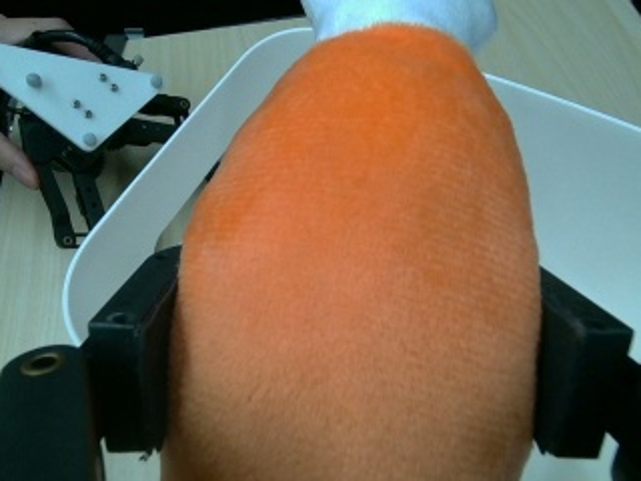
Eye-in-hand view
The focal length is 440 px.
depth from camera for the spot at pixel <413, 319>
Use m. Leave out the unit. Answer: 0.064
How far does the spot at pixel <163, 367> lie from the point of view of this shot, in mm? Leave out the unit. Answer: 72
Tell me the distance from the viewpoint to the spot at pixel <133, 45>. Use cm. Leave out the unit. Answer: 41.6
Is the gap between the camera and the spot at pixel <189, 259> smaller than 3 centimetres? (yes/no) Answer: no
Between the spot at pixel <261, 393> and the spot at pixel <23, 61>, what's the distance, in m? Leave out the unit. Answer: 0.222
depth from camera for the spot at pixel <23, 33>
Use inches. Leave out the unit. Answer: 9.1
